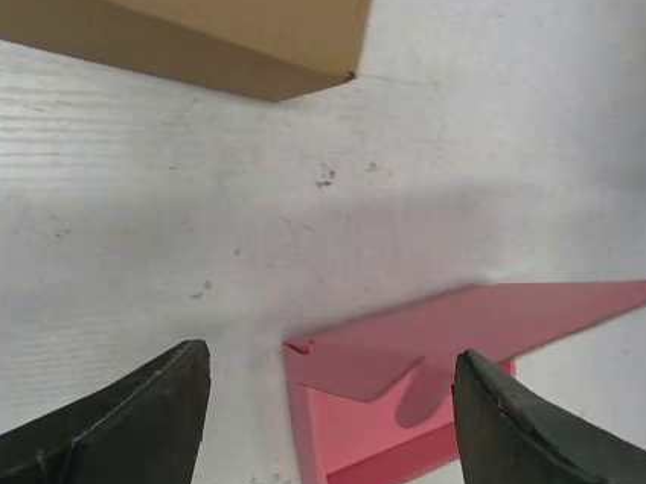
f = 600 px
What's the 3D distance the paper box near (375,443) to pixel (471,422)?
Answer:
20.7cm
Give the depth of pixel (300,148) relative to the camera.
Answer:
27.9cm
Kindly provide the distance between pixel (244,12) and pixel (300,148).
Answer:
9.1cm
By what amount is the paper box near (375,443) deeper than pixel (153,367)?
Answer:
19.2cm
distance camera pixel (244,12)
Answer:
19.4cm
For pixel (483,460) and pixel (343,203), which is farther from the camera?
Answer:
pixel (343,203)
